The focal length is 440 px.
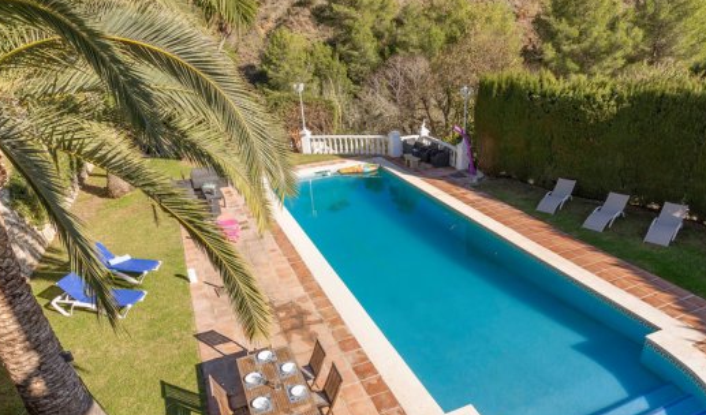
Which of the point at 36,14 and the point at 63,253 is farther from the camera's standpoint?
the point at 63,253

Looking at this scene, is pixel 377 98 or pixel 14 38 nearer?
pixel 14 38

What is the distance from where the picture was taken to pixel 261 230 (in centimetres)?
465

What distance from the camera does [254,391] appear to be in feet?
17.8

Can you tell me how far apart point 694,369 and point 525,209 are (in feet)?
22.2

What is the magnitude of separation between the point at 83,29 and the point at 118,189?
42.4 feet

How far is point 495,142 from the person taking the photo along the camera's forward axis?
50.5 feet

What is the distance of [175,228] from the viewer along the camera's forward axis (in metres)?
12.2

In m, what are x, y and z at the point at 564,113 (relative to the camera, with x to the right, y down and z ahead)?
(6.28, -2.78, 12.81)

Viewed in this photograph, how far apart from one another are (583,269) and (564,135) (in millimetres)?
5444

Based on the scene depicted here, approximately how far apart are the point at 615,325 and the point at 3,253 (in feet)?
29.9

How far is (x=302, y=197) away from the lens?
16.7 meters

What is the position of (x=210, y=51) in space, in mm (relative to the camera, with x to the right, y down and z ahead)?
(-1210, -1337, 3727)

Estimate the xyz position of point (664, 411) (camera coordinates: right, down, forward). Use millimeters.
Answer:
(4404, 2881, 6160)

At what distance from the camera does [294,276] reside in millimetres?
9468

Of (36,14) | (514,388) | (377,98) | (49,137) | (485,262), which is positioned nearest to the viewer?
(36,14)

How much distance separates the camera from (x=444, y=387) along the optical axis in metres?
7.11

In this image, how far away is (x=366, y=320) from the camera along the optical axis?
7.92 m

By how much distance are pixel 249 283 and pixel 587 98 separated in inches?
453

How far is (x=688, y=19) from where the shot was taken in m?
22.9

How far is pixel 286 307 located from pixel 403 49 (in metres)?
24.5

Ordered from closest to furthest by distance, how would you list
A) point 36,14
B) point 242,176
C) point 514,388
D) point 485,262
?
point 36,14, point 242,176, point 514,388, point 485,262

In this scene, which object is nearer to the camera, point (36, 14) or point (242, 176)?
point (36, 14)
